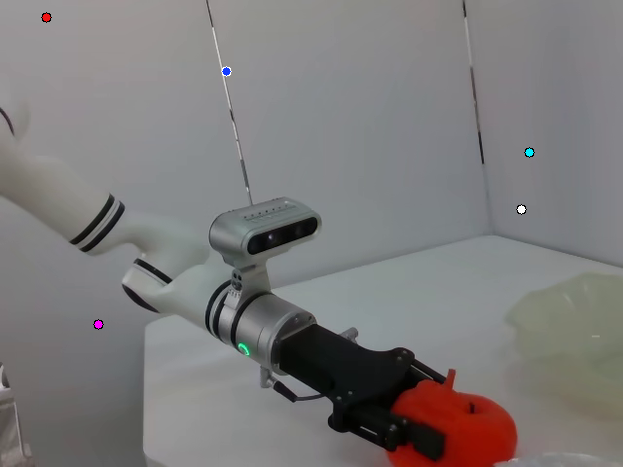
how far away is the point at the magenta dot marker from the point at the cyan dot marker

roughly 687 mm

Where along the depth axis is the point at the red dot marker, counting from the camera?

793 mm, roughly.

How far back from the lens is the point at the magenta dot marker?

877 mm, roughly.

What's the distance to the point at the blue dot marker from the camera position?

The point at the blue dot marker sits about 869 mm away.

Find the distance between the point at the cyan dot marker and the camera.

That's 882 mm.

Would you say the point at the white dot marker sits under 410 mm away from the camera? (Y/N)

N.

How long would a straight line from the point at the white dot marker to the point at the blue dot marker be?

About 503 mm.

